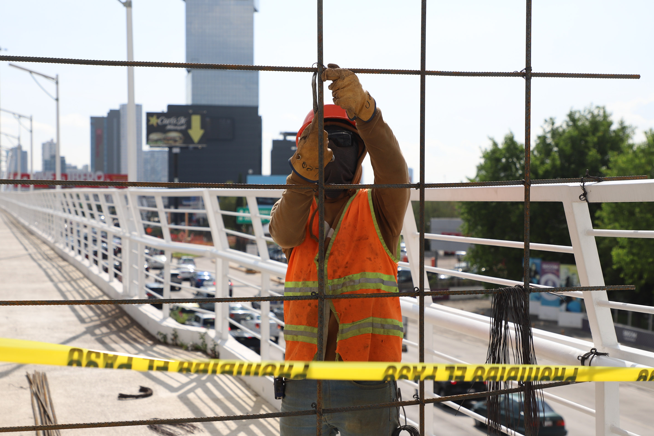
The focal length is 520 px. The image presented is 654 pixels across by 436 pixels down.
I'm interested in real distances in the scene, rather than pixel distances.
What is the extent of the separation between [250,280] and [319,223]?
46816 millimetres

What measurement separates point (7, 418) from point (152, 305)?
3801mm

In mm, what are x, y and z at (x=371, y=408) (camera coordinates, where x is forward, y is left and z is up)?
(1728, -146, -633)

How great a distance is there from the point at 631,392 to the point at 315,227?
2584cm

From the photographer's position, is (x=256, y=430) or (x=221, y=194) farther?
(x=221, y=194)

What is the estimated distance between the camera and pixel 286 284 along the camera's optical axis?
6.68ft

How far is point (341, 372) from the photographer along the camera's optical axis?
4.23 ft

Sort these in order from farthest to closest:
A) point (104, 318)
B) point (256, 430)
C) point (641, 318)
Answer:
point (641, 318), point (104, 318), point (256, 430)

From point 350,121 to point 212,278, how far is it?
29.1m

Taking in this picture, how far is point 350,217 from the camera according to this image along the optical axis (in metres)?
1.98

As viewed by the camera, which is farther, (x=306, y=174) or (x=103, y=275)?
(x=103, y=275)

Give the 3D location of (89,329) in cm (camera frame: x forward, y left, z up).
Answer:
(616, 279, -131)

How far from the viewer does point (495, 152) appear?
36207mm

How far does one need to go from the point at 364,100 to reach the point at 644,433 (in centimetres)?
2135

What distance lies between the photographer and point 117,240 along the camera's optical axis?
34062 mm

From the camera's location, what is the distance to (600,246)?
32163 millimetres

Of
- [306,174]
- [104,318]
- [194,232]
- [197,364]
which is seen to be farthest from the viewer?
[194,232]

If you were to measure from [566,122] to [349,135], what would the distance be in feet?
124

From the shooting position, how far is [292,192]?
1.81m

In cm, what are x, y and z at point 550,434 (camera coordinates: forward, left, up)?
(1466, -634, -614)

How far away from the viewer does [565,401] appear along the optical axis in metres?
2.07

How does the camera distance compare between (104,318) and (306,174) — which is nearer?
(306,174)

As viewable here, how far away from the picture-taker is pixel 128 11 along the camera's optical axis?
1134cm
